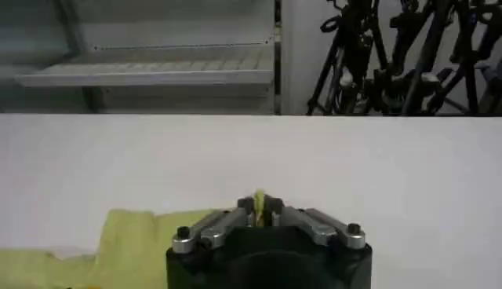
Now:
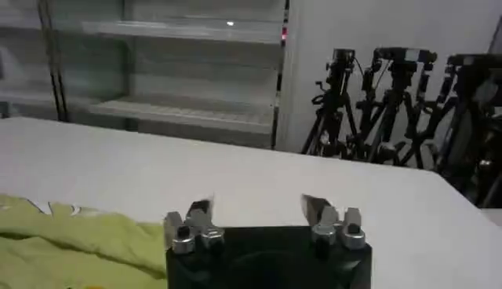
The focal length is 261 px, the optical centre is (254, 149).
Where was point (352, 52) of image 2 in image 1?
out of view
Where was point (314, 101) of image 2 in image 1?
[323, 28]
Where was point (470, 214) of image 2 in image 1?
out of view
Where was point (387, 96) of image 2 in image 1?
[432, 2]
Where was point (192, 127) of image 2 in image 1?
[171, 86]
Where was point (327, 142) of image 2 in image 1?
[350, 84]
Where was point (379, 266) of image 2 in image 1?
out of view
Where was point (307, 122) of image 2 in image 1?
[315, 58]
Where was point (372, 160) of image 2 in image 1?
[412, 99]
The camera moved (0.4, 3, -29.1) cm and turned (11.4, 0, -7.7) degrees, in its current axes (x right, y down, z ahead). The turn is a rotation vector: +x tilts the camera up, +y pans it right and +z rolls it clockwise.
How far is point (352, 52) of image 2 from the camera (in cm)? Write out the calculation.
Match in image 1: out of view, so can't triangulate
Depth: about 99.4 cm
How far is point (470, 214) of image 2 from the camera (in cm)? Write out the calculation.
Match in image 1: out of view, so can't triangulate
Depth: about 44.7 cm
